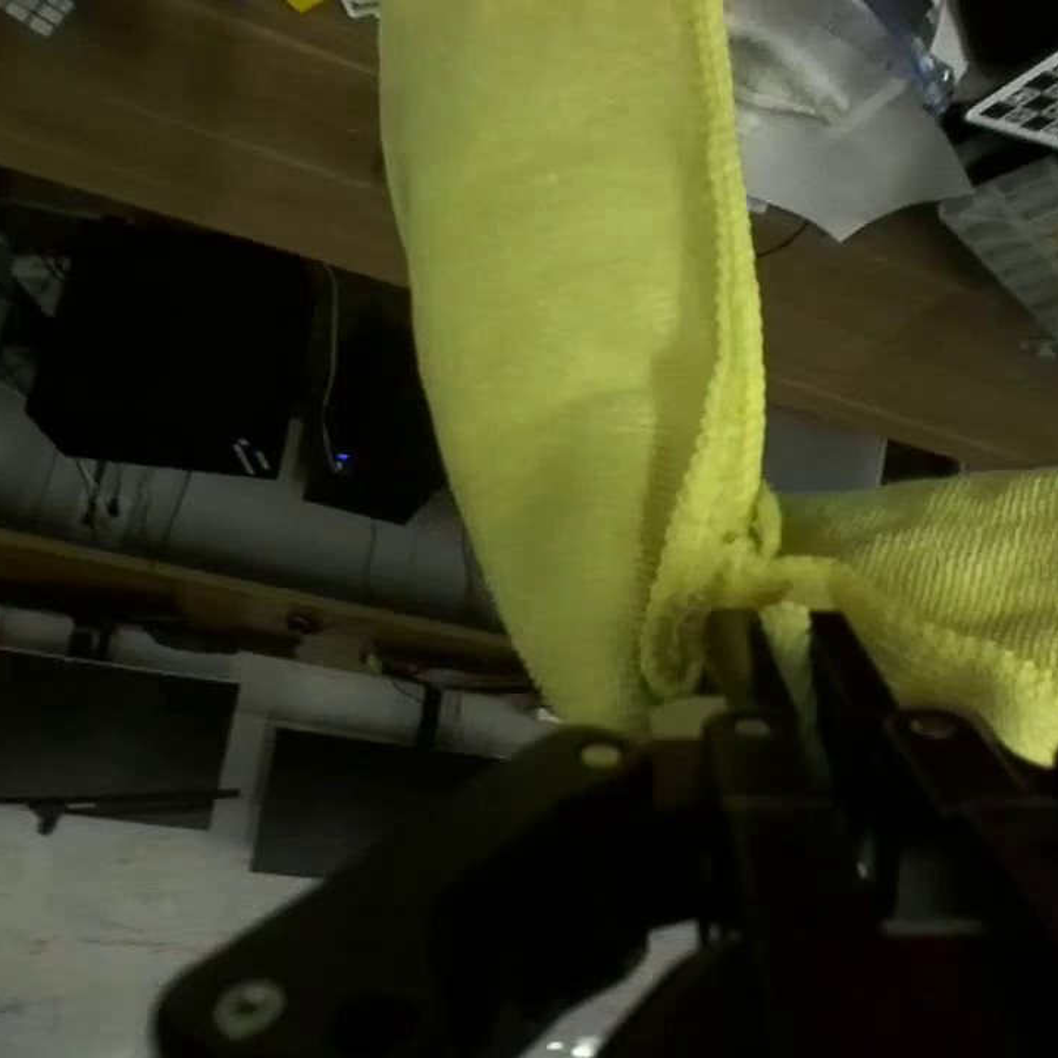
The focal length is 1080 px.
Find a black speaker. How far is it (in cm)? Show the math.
Position in the image: (166, 376)
Endpoints: (54, 326), (298, 378)
Size in the image = sqrt((298 - 54)^2 + (378 - 326)^2) = 249 px
True size: about 51.7 cm
Depth = focal length * true size / size in the image = 1080 * 51.7 / 249 = 224.2 cm
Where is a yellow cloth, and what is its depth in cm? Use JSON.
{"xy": [1010, 578], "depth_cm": 16.6}
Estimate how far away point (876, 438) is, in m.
1.603
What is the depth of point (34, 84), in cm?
102.5
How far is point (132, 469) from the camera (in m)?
2.877
